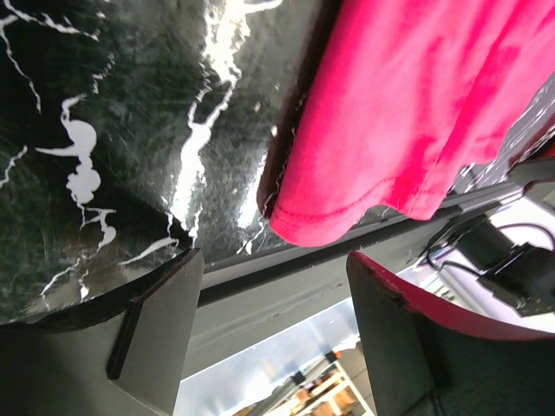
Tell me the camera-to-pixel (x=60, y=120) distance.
about 7.9 cm
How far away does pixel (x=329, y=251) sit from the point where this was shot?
about 27.3 cm
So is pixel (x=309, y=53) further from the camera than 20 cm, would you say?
no
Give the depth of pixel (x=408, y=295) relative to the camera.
about 9.1 cm
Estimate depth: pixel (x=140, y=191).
about 10.9 cm
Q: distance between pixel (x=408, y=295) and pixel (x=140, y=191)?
about 8.7 cm
